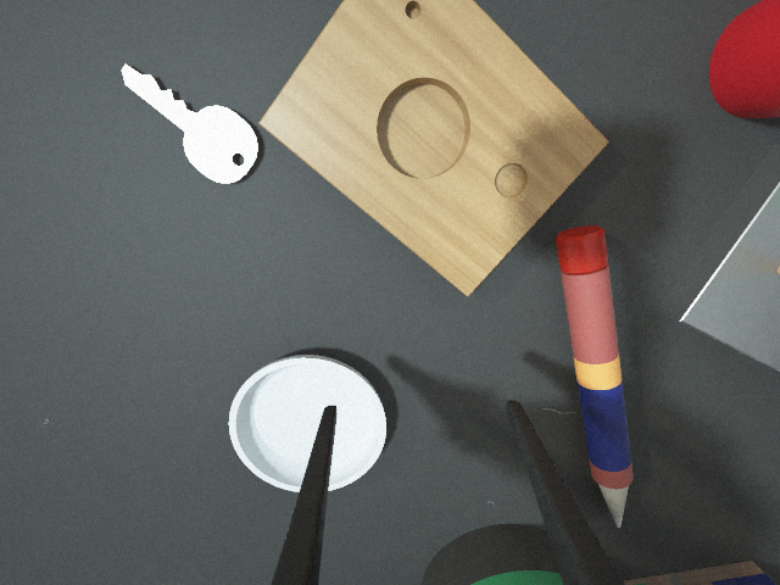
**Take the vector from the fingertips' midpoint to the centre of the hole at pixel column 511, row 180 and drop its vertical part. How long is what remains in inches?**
about 2.9 in

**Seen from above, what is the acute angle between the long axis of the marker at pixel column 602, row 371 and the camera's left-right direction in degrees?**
about 75 degrees

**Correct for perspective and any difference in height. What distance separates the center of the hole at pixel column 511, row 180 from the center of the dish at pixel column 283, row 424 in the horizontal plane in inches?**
about 4.7 in

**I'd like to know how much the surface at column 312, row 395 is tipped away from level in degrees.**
about 0 degrees

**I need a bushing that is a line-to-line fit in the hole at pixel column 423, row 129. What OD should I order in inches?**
about 1.2 in

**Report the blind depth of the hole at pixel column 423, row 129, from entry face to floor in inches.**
about 0.3 in

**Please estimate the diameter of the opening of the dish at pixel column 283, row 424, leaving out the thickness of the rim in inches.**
about 2.2 in

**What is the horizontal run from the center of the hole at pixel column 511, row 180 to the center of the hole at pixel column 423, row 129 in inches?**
about 1.3 in

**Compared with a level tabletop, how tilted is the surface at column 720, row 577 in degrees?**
about 90 degrees

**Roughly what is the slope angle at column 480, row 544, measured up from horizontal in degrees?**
about 84 degrees

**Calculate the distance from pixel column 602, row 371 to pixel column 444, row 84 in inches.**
about 4.6 in

